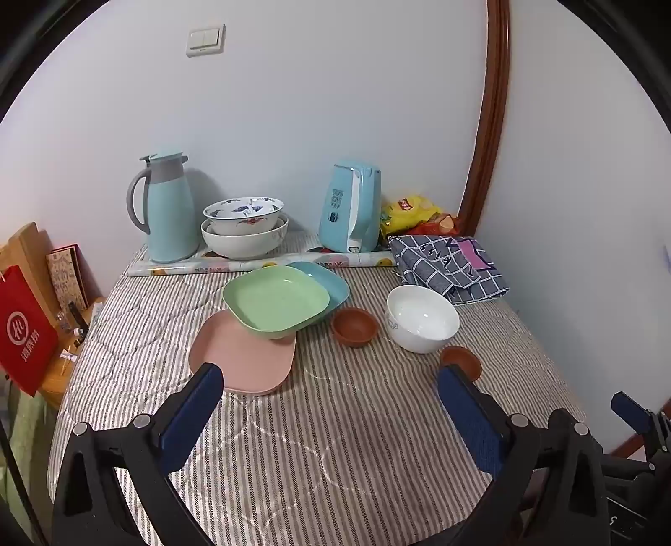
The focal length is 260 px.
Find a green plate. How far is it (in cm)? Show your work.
Location: (276, 300)
Edge pixels: (237, 318), (315, 281)
Apparent span = sqrt((315 - 237)^2 + (318 - 281)^2) = 86 px
Real span: about 13.3 cm
Distance = focal length * real span / apparent span = 260 * 13.3 / 86 = 40.2 cm
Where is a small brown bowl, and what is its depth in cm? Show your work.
Location: (355, 326)
Edge pixels: (333, 317), (373, 337)
Apparent span = sqrt((373 - 333)^2 + (337 - 317)^2) = 45 px
Real span: about 6.9 cm
Distance = focal length * real span / apparent span = 260 * 6.9 / 45 = 39.9 cm
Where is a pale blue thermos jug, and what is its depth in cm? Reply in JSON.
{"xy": [173, 237], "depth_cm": 47.5}
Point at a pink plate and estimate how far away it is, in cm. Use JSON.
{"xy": [255, 364], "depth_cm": 33.2}
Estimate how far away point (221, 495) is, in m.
0.189
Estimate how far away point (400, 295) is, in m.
0.413
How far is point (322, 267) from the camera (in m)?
0.487
